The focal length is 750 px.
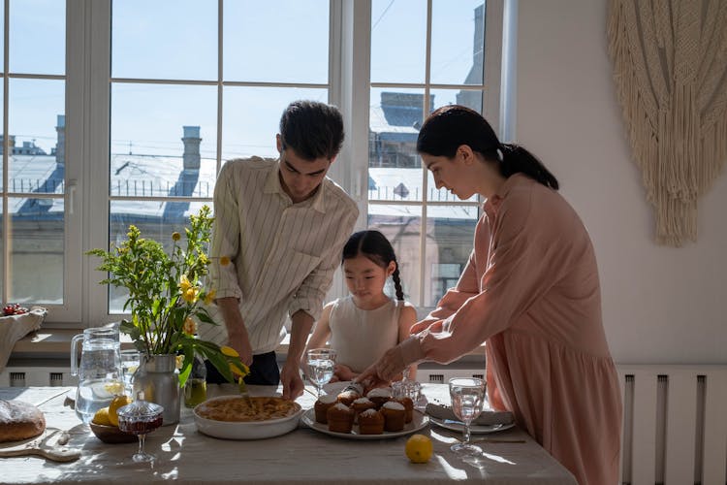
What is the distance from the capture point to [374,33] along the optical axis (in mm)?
3213

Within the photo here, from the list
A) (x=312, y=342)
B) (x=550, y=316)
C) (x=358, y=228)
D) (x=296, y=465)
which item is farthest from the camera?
(x=358, y=228)

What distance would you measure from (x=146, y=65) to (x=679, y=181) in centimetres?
231

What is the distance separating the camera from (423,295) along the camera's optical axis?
3295 millimetres

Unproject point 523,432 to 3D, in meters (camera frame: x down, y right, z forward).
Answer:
(0.43, 0.36, 1.69)

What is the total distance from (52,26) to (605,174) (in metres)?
2.42

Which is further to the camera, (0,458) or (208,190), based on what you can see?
(208,190)

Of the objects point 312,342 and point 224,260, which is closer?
point 224,260

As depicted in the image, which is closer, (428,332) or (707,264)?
(428,332)

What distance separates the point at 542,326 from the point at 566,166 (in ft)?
5.15

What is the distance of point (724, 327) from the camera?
10.4 feet

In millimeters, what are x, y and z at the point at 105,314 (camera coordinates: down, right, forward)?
(313, -1119, 3229)

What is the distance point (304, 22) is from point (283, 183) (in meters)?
1.43

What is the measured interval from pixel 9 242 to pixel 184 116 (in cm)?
92

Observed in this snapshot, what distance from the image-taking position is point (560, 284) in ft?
5.60

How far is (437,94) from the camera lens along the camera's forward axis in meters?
3.28

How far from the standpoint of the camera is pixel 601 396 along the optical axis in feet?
5.57

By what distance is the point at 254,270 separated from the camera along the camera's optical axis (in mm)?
2084

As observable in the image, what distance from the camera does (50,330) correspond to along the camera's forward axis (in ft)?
10.4

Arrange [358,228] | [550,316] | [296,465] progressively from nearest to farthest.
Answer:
[296,465] → [550,316] → [358,228]

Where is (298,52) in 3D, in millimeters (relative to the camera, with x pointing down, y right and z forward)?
(-834, -288, 3279)

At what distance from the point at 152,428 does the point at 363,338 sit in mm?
1220

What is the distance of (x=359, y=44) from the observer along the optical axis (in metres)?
3.18
